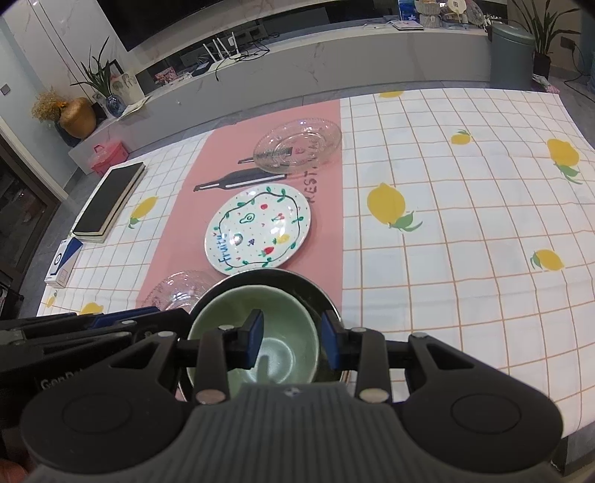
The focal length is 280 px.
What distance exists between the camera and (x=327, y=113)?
492 mm

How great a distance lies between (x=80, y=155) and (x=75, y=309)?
2212 millimetres

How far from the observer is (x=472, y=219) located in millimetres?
286

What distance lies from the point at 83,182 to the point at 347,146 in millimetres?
2590

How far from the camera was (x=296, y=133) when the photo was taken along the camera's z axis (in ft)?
1.541

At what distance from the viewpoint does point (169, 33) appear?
1251 mm

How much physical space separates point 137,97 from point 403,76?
1.777 metres

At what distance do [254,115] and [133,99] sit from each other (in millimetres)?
1020

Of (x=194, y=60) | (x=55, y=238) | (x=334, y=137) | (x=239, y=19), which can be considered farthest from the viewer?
(x=55, y=238)

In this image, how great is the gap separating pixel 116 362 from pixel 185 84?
1.763 m

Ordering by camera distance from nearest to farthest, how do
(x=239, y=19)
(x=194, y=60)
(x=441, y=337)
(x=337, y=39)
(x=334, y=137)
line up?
1. (x=441, y=337)
2. (x=334, y=137)
3. (x=337, y=39)
4. (x=239, y=19)
5. (x=194, y=60)

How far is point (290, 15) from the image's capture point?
4.006ft

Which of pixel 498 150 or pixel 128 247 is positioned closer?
pixel 498 150

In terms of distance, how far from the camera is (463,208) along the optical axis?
0.297 meters

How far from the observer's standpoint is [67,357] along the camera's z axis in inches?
2.69

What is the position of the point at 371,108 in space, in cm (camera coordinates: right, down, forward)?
(14.7, -27.0, 46.5)

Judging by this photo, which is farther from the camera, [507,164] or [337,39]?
[337,39]

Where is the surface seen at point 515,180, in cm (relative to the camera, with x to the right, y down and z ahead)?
(31.4, -10.0, 29.2)

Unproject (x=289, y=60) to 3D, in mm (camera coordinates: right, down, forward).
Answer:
(-23, -1013, 1238)

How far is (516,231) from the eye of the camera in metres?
0.257

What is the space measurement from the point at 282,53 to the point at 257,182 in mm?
1216

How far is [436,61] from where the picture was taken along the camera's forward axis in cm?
109.7

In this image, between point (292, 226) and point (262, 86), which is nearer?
point (292, 226)
